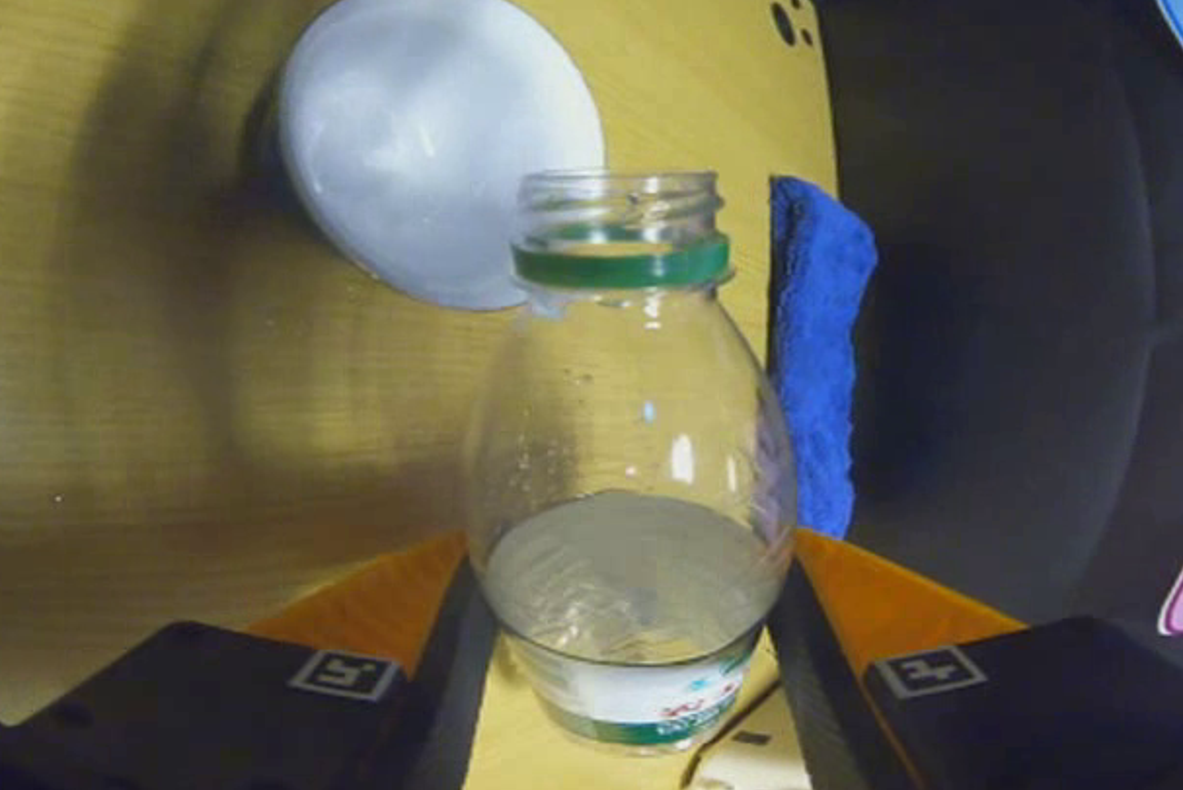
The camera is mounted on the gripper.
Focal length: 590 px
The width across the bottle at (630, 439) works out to 6.1 centimetres.
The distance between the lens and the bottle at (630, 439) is 9.6 centimetres.
